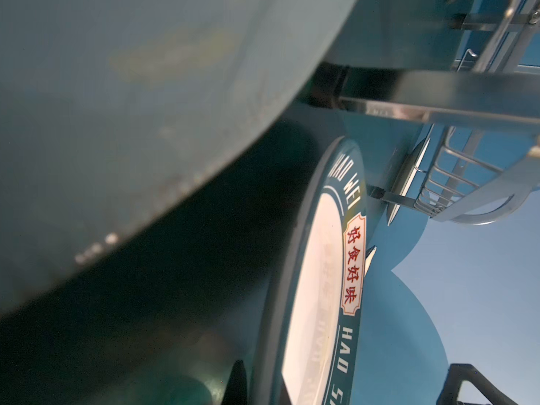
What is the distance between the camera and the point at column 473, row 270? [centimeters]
Approximately 61.4 cm
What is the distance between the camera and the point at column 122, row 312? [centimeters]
Approximately 6.3 cm
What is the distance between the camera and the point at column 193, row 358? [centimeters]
Approximately 10.0 cm
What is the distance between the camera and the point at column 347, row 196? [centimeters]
Approximately 17.6 cm
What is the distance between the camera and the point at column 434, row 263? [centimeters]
Approximately 64.9 cm
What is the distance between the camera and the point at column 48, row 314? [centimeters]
Approximately 4.6 cm
